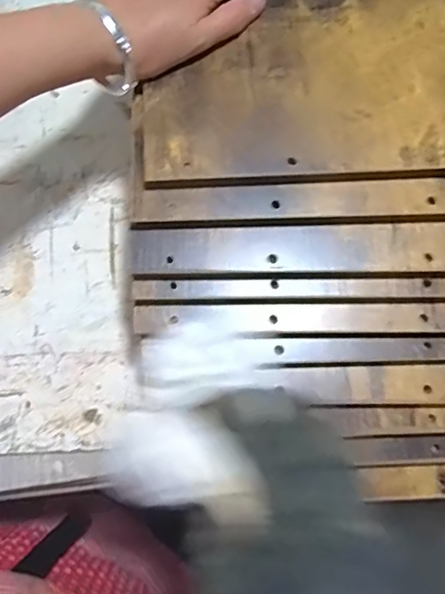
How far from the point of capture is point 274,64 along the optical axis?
0.340 meters

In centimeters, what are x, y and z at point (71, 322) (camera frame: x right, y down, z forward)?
(-12.0, 1.6, 42.7)

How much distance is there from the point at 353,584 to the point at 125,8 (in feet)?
4.302

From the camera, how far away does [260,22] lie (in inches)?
13.58

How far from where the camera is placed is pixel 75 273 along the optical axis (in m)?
0.435

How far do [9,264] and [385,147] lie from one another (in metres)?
0.301

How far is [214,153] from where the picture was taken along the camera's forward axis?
0.327 meters

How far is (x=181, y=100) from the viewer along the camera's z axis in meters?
0.333

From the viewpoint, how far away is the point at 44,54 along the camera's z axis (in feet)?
0.877

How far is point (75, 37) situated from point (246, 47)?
0.385ft

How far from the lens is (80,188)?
17.77 inches

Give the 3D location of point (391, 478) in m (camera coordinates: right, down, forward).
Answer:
(0.113, 0.119, 0.399)

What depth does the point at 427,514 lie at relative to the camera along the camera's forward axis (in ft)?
4.415

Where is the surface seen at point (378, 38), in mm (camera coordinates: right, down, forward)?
(103, -174, 346)

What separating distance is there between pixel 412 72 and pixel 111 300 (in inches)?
10.73

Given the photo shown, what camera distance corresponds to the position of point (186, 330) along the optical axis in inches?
13.37

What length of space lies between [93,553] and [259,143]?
428 millimetres

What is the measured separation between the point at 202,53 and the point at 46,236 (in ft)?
0.663
